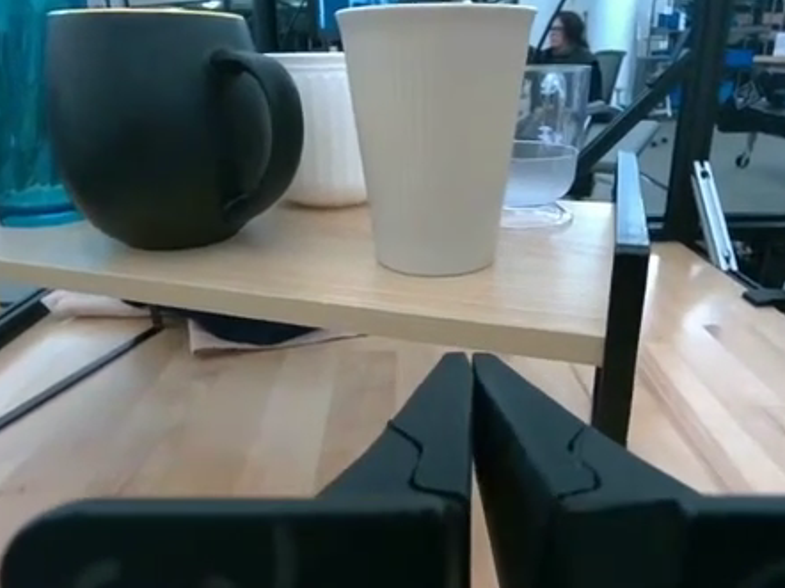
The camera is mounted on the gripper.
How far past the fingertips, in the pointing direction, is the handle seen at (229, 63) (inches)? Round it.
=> ~7 in
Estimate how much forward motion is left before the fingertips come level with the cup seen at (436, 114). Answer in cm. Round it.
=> ~13 cm
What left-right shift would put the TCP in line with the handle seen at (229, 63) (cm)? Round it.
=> 9 cm left
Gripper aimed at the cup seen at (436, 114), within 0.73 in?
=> no
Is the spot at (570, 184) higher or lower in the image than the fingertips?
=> higher
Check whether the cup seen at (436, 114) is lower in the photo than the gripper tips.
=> no
